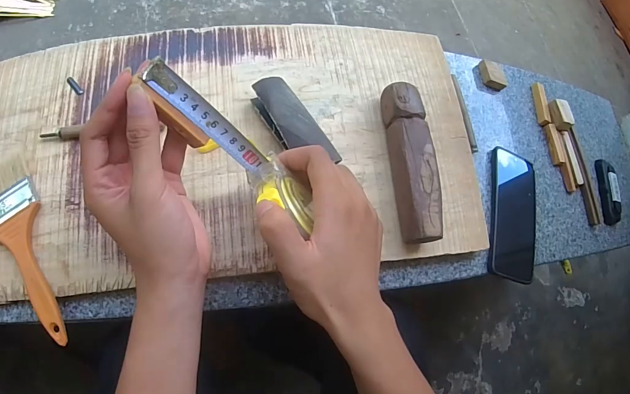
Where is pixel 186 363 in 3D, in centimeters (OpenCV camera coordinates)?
(-9.2, 12.1, 24.5)

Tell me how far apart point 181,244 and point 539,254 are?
0.450m

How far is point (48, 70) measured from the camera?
31.4 cm

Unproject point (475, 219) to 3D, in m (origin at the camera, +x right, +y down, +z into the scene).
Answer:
(0.179, 0.020, 0.394)

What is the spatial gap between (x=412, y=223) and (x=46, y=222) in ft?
1.087

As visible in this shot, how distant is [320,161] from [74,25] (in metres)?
1.650

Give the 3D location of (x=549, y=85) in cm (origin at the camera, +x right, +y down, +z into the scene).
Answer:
(42.3, -20.9, 56.0)

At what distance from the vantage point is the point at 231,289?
32.5 centimetres

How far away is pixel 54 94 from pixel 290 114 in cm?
24.3

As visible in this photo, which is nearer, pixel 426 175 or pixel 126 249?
pixel 126 249

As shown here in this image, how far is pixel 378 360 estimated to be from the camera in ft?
0.878

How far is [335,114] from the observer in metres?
0.381

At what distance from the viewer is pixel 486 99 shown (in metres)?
0.488

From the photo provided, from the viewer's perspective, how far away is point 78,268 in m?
0.272

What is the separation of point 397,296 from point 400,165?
75.4cm

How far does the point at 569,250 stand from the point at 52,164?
0.660 metres

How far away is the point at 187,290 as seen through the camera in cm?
23.7

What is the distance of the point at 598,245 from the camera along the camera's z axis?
19.82 inches

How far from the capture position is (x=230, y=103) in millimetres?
353
